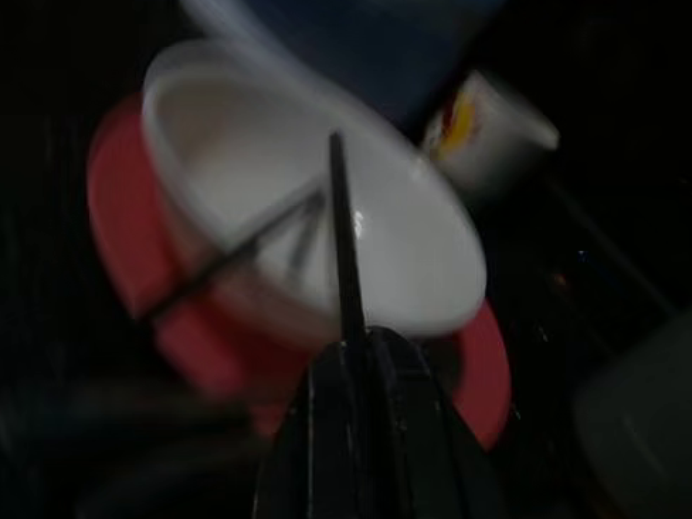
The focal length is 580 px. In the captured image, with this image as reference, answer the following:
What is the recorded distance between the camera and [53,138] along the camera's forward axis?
0.23 metres

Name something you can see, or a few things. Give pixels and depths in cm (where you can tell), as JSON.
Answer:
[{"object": "pink plate", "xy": [126, 230], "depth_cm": 19.4}, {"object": "small white cup", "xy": [494, 131], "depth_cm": 41.3}, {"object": "white bowl", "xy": [251, 168]}]

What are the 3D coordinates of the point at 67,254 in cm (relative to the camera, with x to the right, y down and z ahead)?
(-9.4, -0.2, 18.9)

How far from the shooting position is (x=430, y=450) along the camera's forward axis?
71mm

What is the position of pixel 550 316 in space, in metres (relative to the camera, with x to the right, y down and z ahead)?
(0.142, 0.040, 0.406)

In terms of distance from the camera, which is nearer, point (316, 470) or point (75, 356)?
point (316, 470)

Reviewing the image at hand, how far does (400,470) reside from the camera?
69 mm

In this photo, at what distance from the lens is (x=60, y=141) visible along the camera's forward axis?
229mm

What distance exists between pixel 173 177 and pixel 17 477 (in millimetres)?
95

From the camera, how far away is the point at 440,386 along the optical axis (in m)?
0.08

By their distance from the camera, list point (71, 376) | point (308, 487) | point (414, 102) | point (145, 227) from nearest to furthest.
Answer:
point (308, 487) < point (71, 376) < point (145, 227) < point (414, 102)

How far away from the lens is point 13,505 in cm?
12.8

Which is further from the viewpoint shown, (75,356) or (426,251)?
(426,251)

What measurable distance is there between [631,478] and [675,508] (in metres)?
0.02

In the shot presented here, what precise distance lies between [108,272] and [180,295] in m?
0.03

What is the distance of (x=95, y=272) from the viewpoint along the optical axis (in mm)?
189

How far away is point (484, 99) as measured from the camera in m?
0.41

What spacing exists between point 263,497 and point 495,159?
0.39 meters
